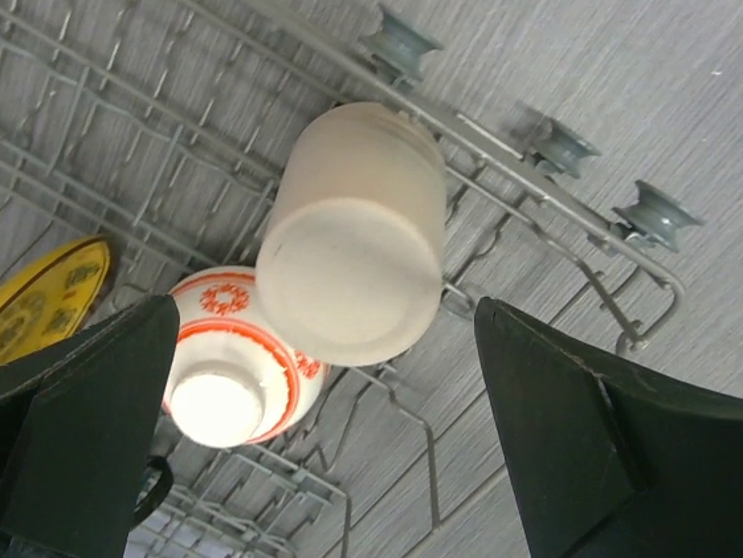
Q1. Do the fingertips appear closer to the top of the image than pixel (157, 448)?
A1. yes

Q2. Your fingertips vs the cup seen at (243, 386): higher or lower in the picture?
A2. higher

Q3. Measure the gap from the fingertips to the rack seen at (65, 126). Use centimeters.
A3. 22.9 centimetres

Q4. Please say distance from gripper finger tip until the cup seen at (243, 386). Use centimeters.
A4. 13.6 centimetres

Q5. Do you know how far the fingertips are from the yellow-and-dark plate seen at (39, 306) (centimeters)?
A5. 22.0 centimetres

